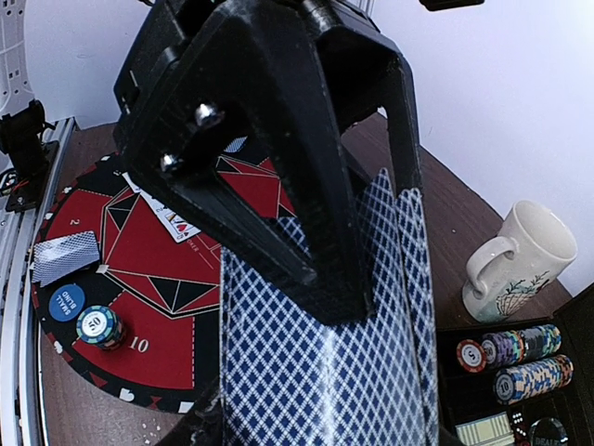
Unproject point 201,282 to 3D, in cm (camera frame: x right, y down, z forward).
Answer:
(-10.8, 6.7, 32.8)

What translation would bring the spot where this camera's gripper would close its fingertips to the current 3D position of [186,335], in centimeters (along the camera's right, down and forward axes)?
(-11.4, 5.8, 18.8)

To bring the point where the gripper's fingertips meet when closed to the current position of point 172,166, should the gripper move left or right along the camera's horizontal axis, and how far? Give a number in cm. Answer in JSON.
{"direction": "left", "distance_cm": 3.6}

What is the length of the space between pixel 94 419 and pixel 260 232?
0.274 meters

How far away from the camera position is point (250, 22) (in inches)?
1.92

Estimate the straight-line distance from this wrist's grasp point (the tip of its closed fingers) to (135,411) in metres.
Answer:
0.227

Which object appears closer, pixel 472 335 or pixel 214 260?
pixel 472 335

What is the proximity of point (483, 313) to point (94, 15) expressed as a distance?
83.5 cm

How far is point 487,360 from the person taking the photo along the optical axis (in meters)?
0.273

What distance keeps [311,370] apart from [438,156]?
634 millimetres

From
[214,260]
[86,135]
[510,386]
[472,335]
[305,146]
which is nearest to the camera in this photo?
[305,146]

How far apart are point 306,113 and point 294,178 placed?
0.55 inches

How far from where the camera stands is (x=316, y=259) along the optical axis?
7.6 centimetres

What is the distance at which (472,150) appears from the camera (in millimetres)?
531

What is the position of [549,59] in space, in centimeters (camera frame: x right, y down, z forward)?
(39.0, -25.2, 34.1)

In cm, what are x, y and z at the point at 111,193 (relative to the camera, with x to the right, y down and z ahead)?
(-27.9, -3.9, 40.6)

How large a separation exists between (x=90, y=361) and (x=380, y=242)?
30.2cm

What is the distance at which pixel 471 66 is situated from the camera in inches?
19.01

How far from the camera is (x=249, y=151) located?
521mm

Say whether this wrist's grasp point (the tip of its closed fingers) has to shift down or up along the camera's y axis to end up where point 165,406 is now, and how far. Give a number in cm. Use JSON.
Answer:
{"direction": "down", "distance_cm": 10.9}

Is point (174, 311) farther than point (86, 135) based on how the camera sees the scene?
No

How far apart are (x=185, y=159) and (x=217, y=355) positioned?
0.805 feet

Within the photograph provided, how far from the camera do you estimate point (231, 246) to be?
0.087 metres

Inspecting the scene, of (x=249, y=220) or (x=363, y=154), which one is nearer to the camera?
(x=249, y=220)

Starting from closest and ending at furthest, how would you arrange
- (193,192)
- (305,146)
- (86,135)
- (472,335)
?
(305,146) < (193,192) < (472,335) < (86,135)

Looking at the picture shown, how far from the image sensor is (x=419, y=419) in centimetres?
6.1

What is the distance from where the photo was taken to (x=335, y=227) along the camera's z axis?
0.069 meters
